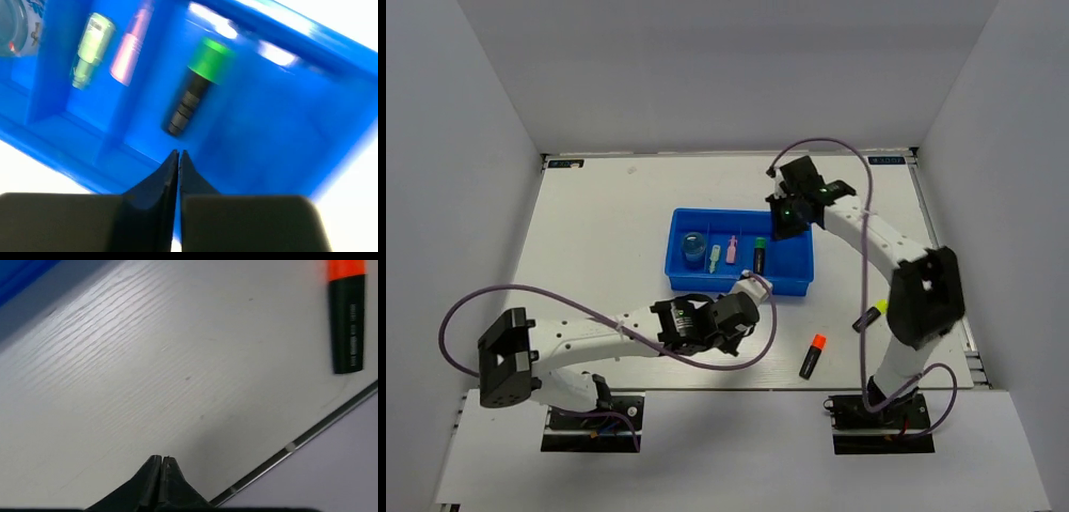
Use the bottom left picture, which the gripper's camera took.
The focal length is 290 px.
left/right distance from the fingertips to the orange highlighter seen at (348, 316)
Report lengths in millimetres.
142 millimetres right

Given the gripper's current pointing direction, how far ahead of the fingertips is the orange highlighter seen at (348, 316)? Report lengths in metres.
0.131 metres

